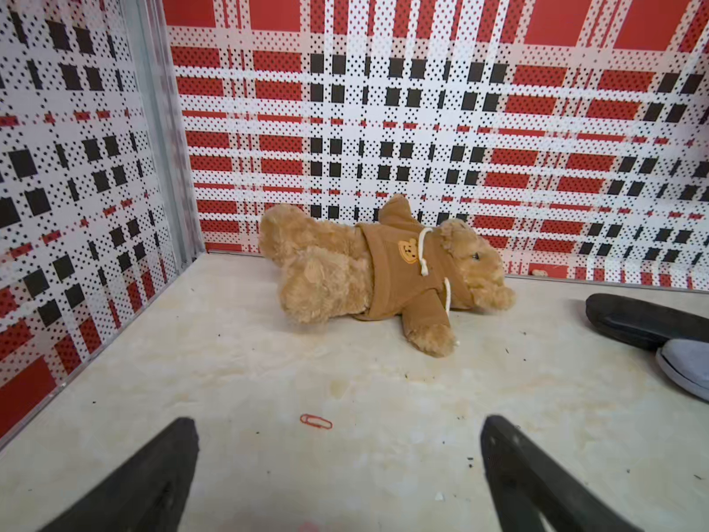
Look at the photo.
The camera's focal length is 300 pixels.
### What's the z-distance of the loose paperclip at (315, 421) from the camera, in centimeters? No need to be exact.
25

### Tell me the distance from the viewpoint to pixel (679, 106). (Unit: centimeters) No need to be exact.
44

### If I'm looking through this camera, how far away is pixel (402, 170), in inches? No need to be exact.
19

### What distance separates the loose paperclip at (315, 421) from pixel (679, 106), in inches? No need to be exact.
25

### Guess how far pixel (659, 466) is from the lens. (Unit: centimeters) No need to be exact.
25

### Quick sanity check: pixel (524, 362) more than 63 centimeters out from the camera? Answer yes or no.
No

